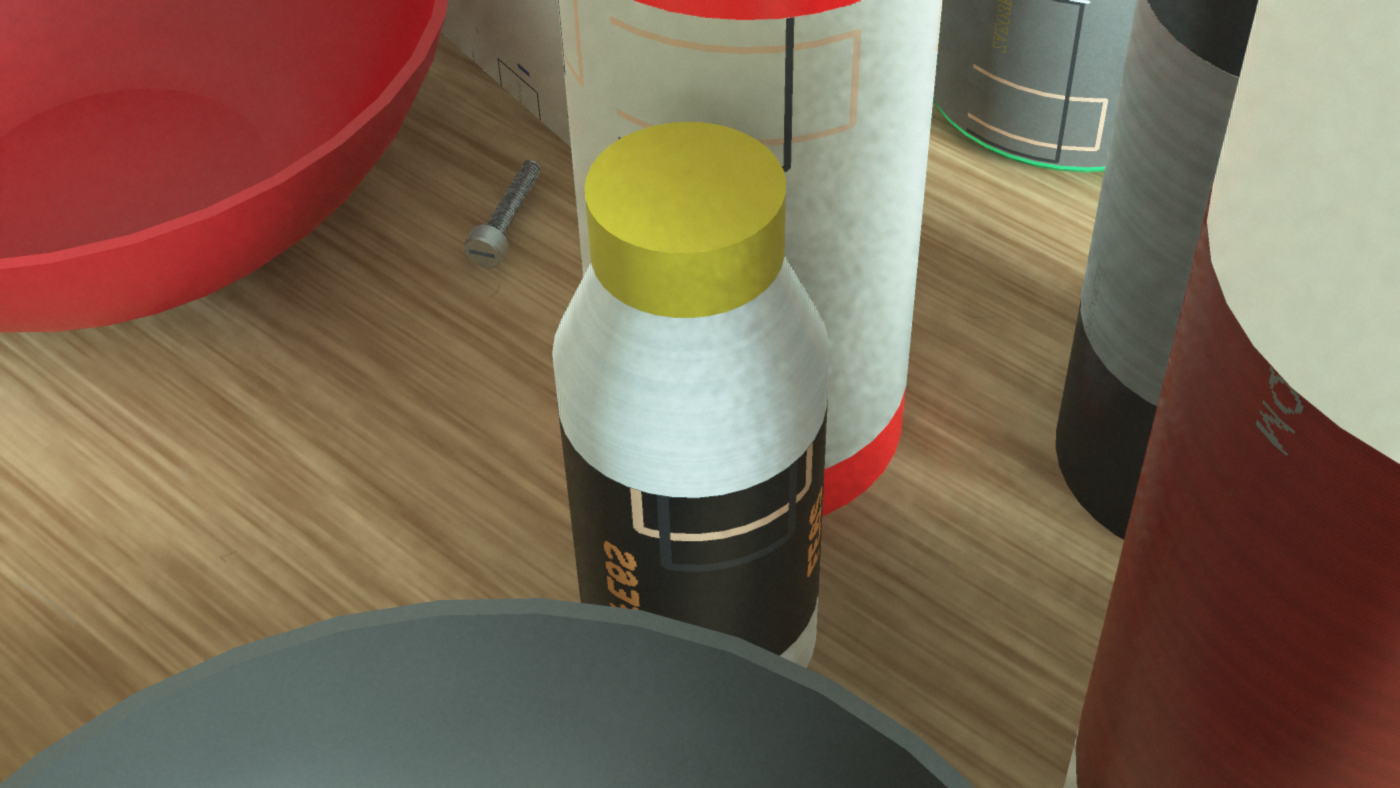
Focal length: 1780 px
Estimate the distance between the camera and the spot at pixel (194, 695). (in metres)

0.272 m

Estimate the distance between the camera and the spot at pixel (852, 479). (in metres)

0.362 m

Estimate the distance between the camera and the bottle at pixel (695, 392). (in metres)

0.271 m

